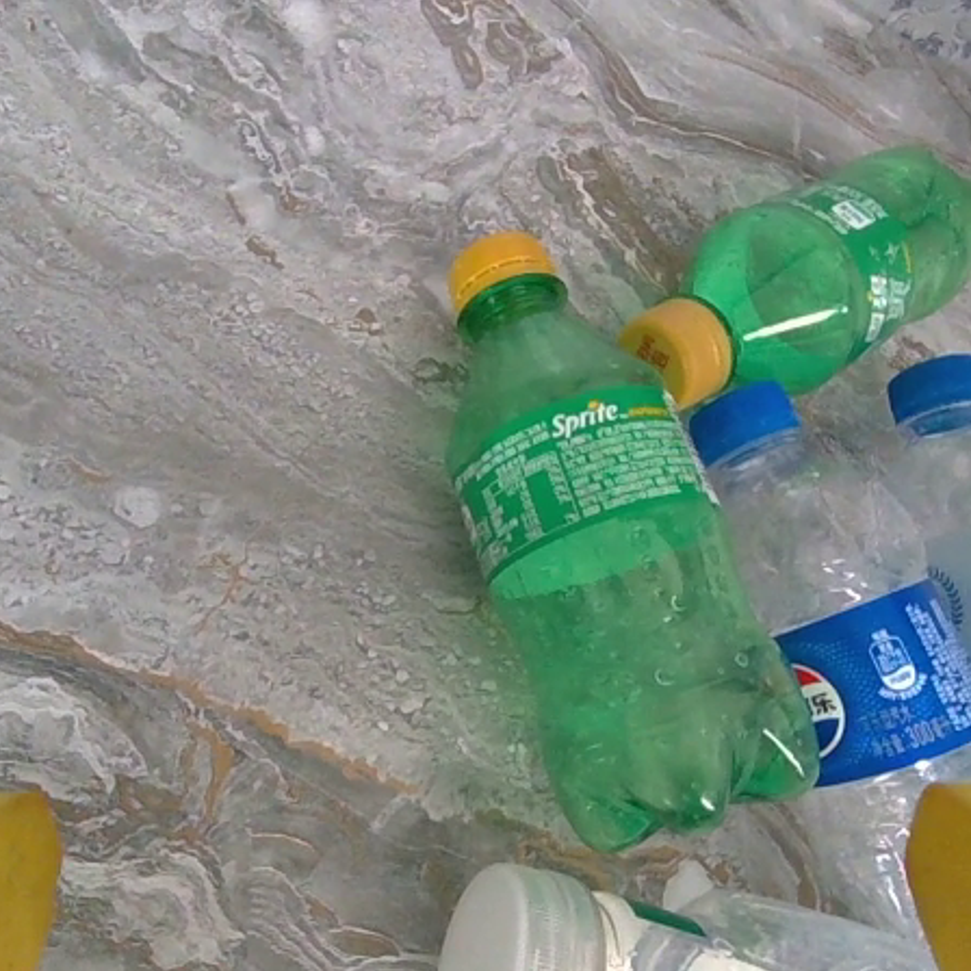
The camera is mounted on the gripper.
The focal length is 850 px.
### quick one: x, y, z of the green-printed label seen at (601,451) from the camera in cm? axes x forward, y left, z up.
(19.3, -3.1, 1.5)

### Estimate the offset from the camera to the green bottle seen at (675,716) in cm, expressed along x forward, y left, z up.
(17.6, -4.3, -4.1)

